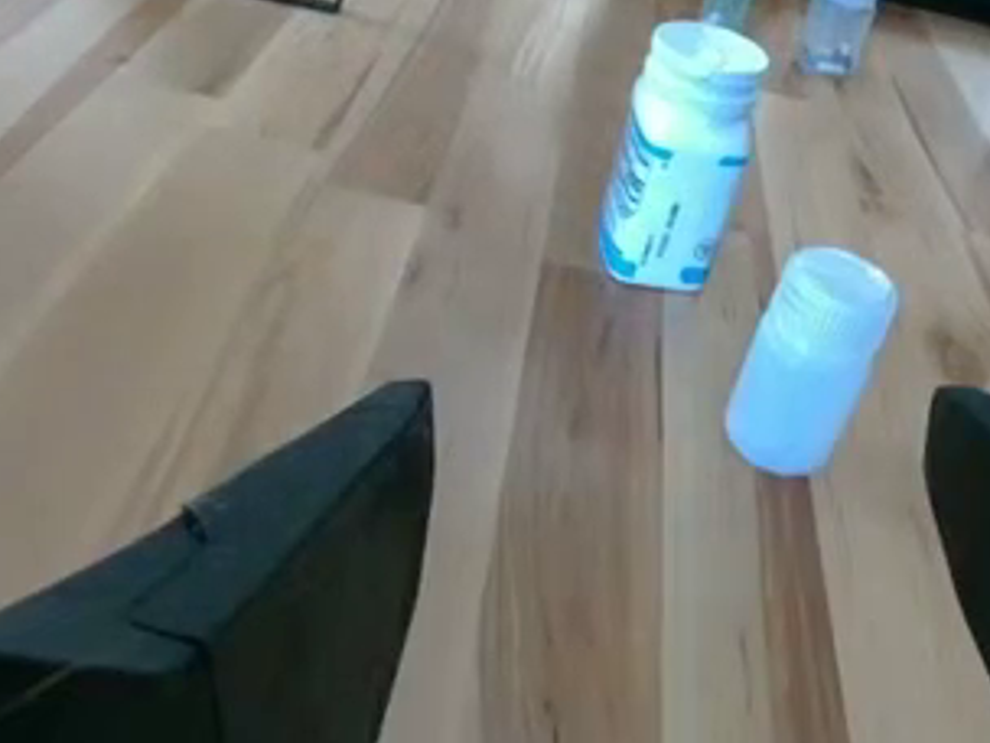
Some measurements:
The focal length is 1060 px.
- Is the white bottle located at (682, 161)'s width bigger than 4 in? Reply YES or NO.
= NO
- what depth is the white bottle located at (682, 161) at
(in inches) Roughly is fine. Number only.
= 14
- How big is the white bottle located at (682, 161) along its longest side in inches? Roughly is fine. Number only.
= 4
